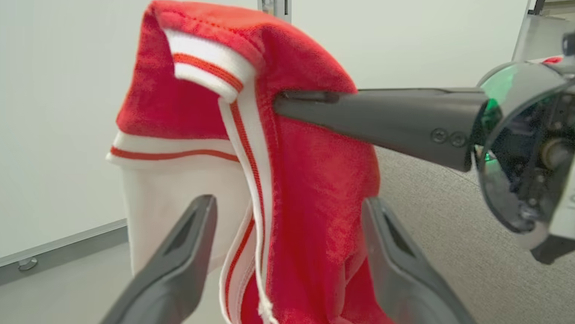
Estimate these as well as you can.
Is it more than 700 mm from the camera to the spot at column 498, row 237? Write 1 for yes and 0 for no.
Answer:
0
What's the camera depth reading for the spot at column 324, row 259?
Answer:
168 mm
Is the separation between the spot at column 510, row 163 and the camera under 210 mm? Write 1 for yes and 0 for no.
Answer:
1
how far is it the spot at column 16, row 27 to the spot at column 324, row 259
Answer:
662 mm
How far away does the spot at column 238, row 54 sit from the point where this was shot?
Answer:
121 mm
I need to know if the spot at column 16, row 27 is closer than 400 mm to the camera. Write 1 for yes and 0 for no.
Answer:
0
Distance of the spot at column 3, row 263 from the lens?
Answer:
702 mm
